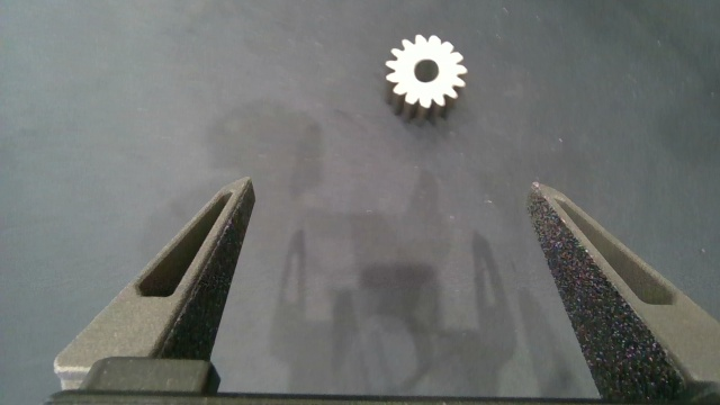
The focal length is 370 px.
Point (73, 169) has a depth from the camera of 21.8 centimeters.
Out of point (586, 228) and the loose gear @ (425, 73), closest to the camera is point (586, 228).
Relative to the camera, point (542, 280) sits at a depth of 20.3 centimeters.
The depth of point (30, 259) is 20.8 centimeters.
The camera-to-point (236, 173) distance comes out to 21.6 centimeters.
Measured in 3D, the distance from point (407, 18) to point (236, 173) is 14.6 centimeters.
